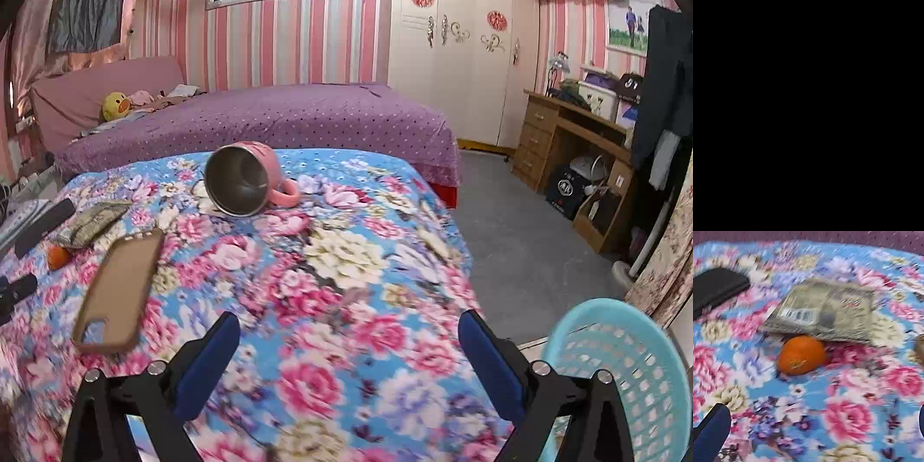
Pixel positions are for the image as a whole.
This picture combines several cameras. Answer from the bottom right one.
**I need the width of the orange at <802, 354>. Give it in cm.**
4.0

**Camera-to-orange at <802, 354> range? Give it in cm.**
18.1

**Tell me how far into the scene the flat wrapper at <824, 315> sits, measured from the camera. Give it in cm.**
21.5

